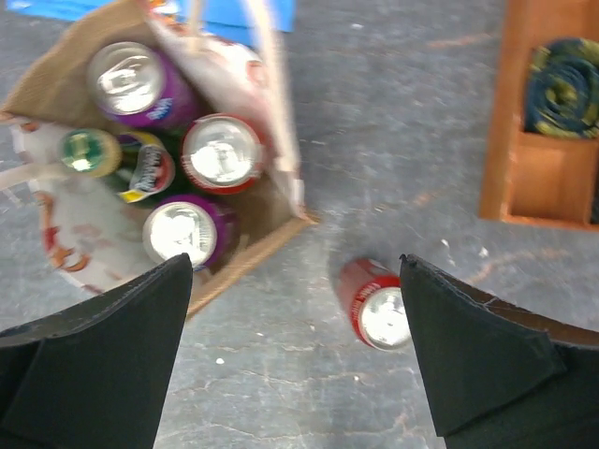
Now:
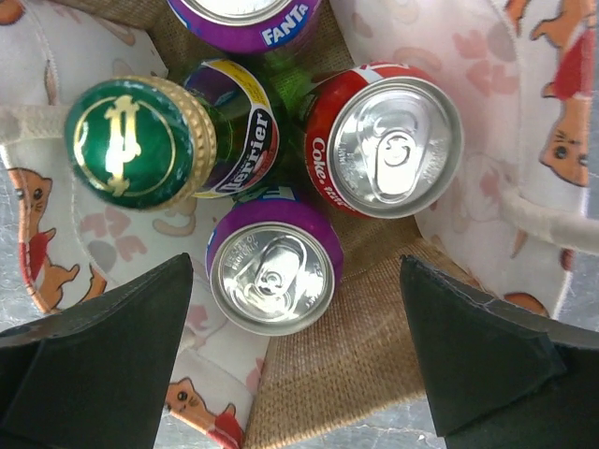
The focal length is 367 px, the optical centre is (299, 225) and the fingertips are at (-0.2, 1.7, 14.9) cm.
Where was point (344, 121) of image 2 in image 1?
[194, 143]
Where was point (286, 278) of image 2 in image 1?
[186, 232]
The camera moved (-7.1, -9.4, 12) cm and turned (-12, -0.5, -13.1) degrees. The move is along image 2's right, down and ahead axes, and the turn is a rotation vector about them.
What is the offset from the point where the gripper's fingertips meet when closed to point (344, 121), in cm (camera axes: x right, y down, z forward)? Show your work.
Same point in image 1: (194, 143)
Lens distortion: small
Without the rotation = (194, 143) rotated by (12, 0.5, 13.1) degrees = (221, 34)
Shift in x = 221 - 344 = -123 px
Pixels from centre = 221 - 299 = -78 px
Depth = (focal length × move right - pixels from centre × move ahead) / shift = (367 × (-7.1) - (-78) × 12) / (-123) = (-2605.7 - (-936)) / (-123) = -1669.7 / (-123) = 13.6 cm
Right of the camera = (x - centre x) × depth / focal length = (344 - 299) × 13.6 / 367 = 1.7 cm
Down from the camera = (y - centre y) × depth / focal length = (121 - 225) × 13.6 / 367 = -3.9 cm
From the fingertips = (right, down, depth) - fingertips = (1.7, -3.9, 13.6) - (-0.2, 1.7, 14.9) = (1.9, -5.6, -1.3) cm
If I closed now, would that point be between the fingertips? no
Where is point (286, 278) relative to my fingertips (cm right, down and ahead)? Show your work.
Same point in image 1: (186, 232)
Lens distortion: small
Without the rotation = (186, 232) rotated by (12, 0.5, 13.1) degrees = (197, 129)
Shift in y = 129 - 278 = -149 px
Pixels from centre = 129 - 225 = -96 px
Depth = (focal length × move down - pixels from centre × move ahead) / shift = (367 × (-9.4) - (-96) × 12) / (-149) = (-3449.8 - (-1152)) / (-149) = -2297.8 / (-149) = 15.4 cm
Right of the camera = (x - centre x) × depth / focal length = (286 - 299) × 15.4 / 367 = -0.5 cm
Down from the camera = (y - centre y) × depth / focal length = (278 - 225) × 15.4 / 367 = 2.2 cm
From the fingertips = (right, down, depth) - fingertips = (-0.5, 2.2, 15.4) - (-0.2, 1.7, 14.9) = (-0.3, 0.5, 0.5) cm
If I closed now, would that point be between the fingertips? yes
